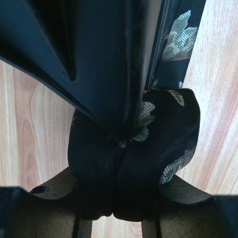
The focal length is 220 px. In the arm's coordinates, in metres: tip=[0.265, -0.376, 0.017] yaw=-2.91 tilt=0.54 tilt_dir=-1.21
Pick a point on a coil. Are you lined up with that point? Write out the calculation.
Coil: pixel (158, 143)
Where the gripper would land: (119, 142)
Offset right in the image ≈ 0.020 m
Offset up in the image ≈ 0.030 m
Image right, in the arm's axes = (cos(yaw), sin(yaw)) = (cos(-2.91), sin(-2.91)) = (-0.973, -0.230)
Image up, in the arm's axes = (-sin(yaw), cos(yaw)) = (0.230, -0.973)
Move = offset right × image right + offset up × image up = 0.020 × (-0.973, -0.230) + 0.030 × (0.230, -0.973) = (-0.013, -0.034) m
Target = tip + move = (0.265, -0.376) + (-0.013, -0.034) = (0.252, -0.410) m
Length of the move = √((-0.013)² + (-0.034)²) = 0.036 m
Lined up (within 0.02 m)? 0.036 ≥ 0.02, so no
